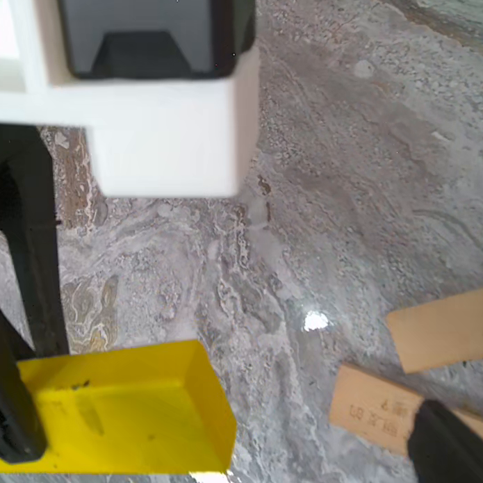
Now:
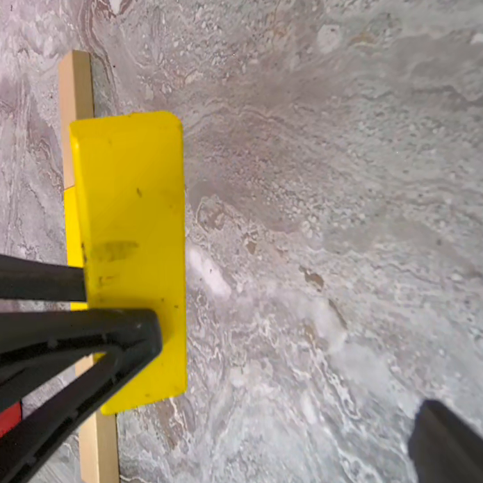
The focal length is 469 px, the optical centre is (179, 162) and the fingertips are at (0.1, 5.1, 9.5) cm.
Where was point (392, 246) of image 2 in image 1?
[325, 197]
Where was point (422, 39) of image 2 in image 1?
[412, 113]
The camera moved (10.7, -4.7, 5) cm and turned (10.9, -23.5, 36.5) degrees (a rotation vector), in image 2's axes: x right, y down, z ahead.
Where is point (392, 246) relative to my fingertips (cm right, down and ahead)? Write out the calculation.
Same point in image 1: (325, 197)
Lens distortion: small
Without the rotation = (325, 197) rotated by (-10.9, 23.5, -36.5) degrees = (594, 112)
Shift in x = 594 − 392 = 202 px
Pixels from centre = 594 − 179 = 415 px
Depth = (focal length × move right − pixels from centre × move ahead) ÷ shift = (469 × 10.7 − 415 × 5) ÷ 202 = (5018.3 − 2075) ÷ 202 = 2943.3 ÷ 202 = 14.6 cm
Right of the camera ≈ 6.6 cm
Down from the camera ≈ 2.4 cm
Offset = (right, down, depth) − fingertips = (6.6, 2.4, 14.6) − (0.1, 5.1, 9.5) = (6.5, -2.7, 5.1) cm
If I closed now, would that point be between the fingertips? no
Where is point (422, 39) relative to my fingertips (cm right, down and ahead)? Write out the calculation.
Same point in image 1: (412, 113)
Lens distortion: small
Without the rotation = (412, 113) rotated by (-10.9, 23.5, -36.5) degrees = (620, -42)
Shift in x = 620 − 422 = 198 px
Pixels from centre = 620 − 179 = 441 px
Depth = (focal length × move right − pixels from centre × move ahead) ÷ shift = (469 × 10.7 − 441 × 5) ÷ 198 = (5018.3 − 2205) ÷ 198 = 2813.3 ÷ 198 = 14.2 cm
Right of the camera ≈ 7.4 cm
Down from the camera ≈ -3.5 cm
Offset = (right, down, depth) − fingertips = (7.4, -3.5, 14.2) − (0.1, 5.1, 9.5) = (7.3, -8.6, 4.7) cm
If I closed now, would that point be between the fingertips? no
